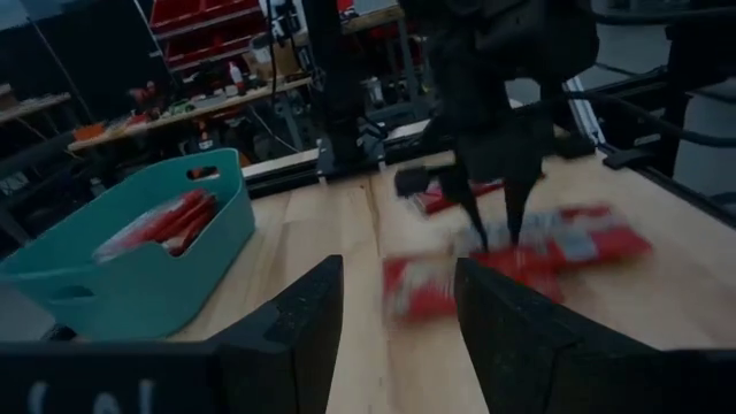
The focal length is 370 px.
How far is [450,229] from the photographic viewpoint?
0.45m

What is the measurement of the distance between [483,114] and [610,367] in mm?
291

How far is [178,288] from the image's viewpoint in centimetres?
39.4

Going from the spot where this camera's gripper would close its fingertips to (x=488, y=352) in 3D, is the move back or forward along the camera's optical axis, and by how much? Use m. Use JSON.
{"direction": "back", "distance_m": 0.026}

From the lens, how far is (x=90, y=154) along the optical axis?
2.87m

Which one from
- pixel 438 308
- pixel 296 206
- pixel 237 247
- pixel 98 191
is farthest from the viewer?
pixel 98 191

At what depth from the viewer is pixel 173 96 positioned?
3023 millimetres

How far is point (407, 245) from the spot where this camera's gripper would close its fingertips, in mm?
336

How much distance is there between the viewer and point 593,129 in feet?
1.84

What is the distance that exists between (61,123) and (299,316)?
444.8 centimetres

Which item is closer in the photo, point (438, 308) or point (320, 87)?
point (438, 308)

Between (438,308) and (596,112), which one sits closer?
(438,308)

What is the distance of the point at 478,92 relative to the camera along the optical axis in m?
0.31

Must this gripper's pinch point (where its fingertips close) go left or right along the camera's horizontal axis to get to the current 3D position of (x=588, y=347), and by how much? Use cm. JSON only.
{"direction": "right", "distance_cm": 2.4}

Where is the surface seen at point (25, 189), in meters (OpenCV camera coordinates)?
(-2.853, -0.175, 3.052)

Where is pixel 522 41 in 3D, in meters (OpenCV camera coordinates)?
(0.107, -0.118, 0.260)

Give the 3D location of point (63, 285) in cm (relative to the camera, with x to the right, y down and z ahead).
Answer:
(-29.6, 7.3, 35.5)

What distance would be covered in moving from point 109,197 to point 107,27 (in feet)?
12.72

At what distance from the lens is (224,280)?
471mm

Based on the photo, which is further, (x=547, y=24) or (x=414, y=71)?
(x=414, y=71)

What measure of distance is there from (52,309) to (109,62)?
4055mm

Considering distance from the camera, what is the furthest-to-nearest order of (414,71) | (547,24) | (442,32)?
(414,71) → (442,32) → (547,24)

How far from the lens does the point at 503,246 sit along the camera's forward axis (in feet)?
1.26

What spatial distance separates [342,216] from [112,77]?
4.07m

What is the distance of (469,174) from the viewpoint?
0.31 meters

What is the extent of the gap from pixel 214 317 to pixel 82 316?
0.13 m

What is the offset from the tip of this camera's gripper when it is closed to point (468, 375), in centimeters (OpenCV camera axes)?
(6.5, 10.7, 17.3)
